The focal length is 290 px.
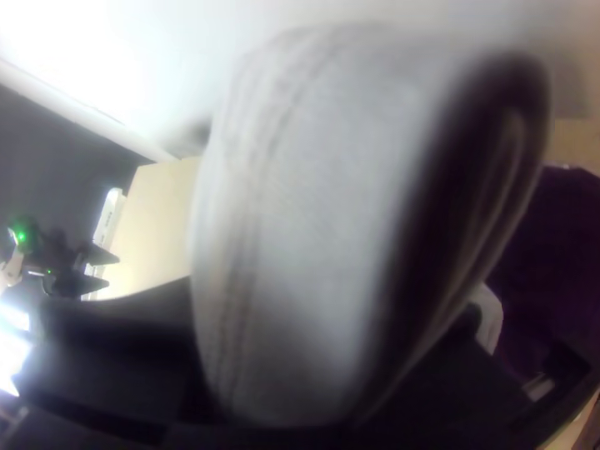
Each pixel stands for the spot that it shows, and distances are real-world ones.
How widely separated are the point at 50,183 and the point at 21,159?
0.269 meters

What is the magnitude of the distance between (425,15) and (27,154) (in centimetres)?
200.8

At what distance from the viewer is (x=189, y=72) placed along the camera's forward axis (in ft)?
1.875

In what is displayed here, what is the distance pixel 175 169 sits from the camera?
665 mm

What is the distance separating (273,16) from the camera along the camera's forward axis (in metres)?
0.372

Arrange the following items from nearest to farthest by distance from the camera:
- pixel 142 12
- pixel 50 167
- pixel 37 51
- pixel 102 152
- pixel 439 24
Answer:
1. pixel 439 24
2. pixel 142 12
3. pixel 37 51
4. pixel 50 167
5. pixel 102 152

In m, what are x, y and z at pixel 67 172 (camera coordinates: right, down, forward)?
(-1.433, -0.285, 1.328)

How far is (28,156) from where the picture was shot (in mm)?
1114

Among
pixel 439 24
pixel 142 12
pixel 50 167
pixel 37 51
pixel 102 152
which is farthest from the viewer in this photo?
pixel 102 152

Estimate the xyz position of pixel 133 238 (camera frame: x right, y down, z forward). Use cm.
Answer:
(-47.1, 5.0, 72.2)

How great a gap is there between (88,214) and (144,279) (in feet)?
4.176

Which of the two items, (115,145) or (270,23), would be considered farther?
(115,145)

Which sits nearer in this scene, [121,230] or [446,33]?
[446,33]

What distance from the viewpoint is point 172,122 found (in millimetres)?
897

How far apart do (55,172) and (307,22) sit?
5.752ft

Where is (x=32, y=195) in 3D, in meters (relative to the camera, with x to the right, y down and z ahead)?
(-1.569, -0.120, 1.140)

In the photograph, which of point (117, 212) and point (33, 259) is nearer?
point (33, 259)

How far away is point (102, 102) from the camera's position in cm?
87.4

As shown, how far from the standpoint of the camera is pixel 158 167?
761 millimetres

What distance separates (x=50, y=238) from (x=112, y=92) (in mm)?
647

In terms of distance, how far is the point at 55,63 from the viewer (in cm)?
59.1

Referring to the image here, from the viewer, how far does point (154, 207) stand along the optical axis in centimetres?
68.7

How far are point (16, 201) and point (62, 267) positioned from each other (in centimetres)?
138.4
